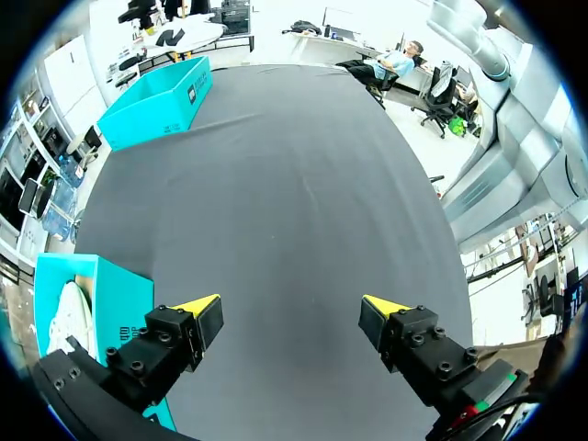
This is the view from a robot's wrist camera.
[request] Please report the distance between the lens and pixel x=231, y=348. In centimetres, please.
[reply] 23.7 centimetres
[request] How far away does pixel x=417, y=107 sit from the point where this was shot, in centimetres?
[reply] 241.0 centimetres
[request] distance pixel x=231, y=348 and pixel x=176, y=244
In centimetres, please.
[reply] 19.7 centimetres
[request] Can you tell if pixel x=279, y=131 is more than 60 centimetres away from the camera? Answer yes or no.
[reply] no
